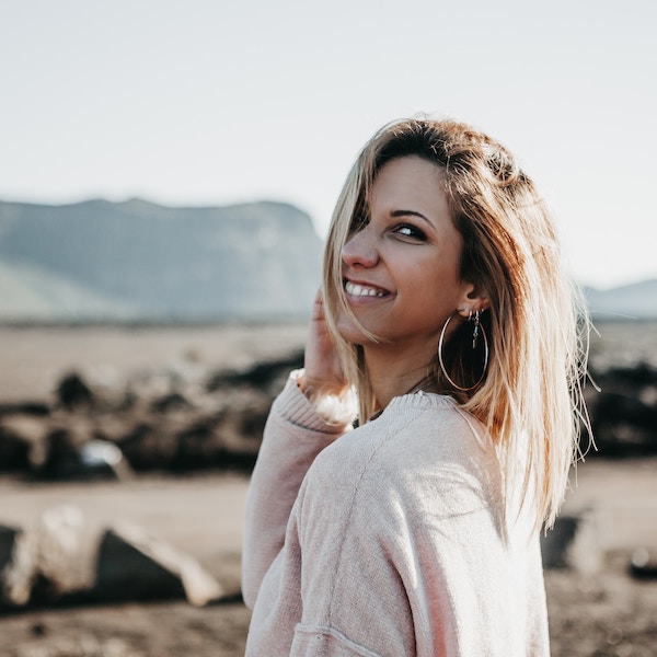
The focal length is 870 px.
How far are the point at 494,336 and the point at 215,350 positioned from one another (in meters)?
44.9

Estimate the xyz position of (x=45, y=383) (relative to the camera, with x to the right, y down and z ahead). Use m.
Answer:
(-7.05, 1.38, 21.58)

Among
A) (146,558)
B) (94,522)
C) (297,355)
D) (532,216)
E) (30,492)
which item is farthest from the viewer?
(297,355)

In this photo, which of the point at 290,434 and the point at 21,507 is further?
the point at 21,507

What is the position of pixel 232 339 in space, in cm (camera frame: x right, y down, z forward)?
(-636, 76, 5750)

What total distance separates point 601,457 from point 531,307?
10158 mm

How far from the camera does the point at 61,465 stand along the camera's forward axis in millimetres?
10492

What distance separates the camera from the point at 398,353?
1638mm

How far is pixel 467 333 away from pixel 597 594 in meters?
4.62

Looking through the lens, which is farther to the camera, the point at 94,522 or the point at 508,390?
the point at 94,522

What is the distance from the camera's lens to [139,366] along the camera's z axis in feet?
119

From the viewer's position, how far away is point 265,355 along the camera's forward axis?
124ft

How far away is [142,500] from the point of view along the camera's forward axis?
9.30m

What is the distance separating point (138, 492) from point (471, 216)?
28.9 feet

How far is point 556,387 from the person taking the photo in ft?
5.23

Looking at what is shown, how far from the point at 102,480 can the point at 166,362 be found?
1024 inches

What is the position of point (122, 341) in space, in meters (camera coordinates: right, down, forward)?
(-13.26, 0.81, 55.66)

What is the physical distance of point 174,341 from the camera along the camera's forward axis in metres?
55.9

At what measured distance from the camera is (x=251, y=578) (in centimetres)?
188

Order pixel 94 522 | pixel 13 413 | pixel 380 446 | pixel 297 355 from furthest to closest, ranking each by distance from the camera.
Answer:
pixel 297 355, pixel 13 413, pixel 94 522, pixel 380 446

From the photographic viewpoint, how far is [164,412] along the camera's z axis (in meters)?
13.8

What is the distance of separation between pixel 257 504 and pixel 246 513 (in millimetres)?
43

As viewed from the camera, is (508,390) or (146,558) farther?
(146,558)
